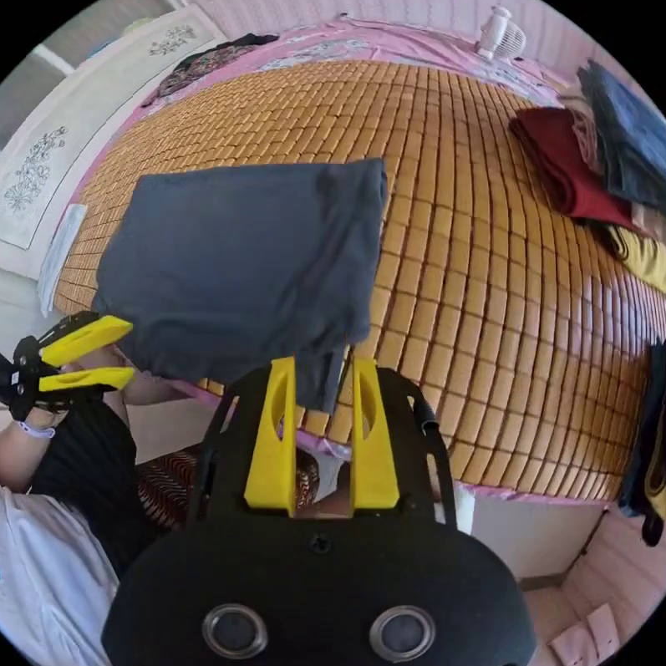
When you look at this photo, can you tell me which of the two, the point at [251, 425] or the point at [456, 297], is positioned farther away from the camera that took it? point at [456, 297]
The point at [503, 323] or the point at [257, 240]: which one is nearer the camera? point at [503, 323]
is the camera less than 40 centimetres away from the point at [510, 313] Yes
